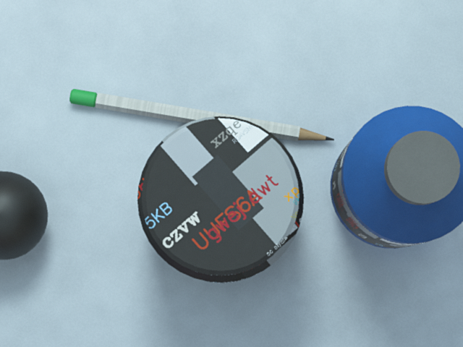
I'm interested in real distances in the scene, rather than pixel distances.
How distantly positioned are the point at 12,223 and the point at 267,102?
141mm

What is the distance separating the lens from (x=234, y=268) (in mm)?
669

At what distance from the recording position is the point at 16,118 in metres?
0.77

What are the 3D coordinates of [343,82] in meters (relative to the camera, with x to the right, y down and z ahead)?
(0.056, -0.045, 0.775)

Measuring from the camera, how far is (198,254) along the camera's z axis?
67.0 cm

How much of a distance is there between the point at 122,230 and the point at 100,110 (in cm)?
6.1

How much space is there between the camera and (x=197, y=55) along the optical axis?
0.78 metres

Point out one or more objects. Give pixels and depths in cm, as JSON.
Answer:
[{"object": "jar", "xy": [221, 199], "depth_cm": 67.1}]

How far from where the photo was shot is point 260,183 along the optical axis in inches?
26.45

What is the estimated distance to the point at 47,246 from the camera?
76.9cm

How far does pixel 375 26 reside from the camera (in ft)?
2.55

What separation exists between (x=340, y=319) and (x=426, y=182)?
0.15m

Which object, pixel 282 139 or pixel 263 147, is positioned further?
pixel 282 139

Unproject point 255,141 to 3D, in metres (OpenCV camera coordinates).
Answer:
(0.010, -0.014, 0.673)

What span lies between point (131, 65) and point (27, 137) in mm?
63

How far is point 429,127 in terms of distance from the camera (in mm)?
665

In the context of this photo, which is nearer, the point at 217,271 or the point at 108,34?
the point at 217,271
